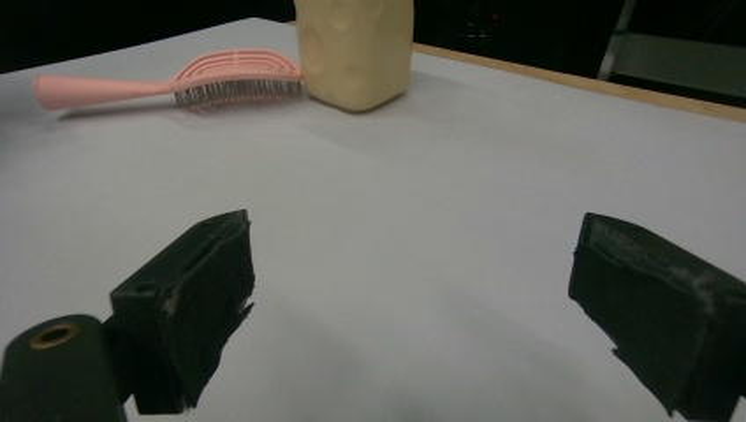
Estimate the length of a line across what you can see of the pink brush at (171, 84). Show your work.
Real size ≈ 22.1 cm
Endpoints: (40, 102), (298, 68)
Size in pixels = sqrt((298 - 40)^2 + (102 - 68)^2) = 260 px
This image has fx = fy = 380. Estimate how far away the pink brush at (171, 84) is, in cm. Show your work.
Distance = focal length * real size / size in pixels = 380 * 22.1 / 260 = 32.3 cm
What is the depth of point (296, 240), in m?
0.217
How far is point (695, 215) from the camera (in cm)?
22.7
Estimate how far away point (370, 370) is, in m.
0.156
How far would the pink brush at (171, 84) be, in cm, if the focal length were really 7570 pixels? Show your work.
Distance = focal length * real size / size in pixels = 7570 * 22.1 / 260 = 643.5 cm
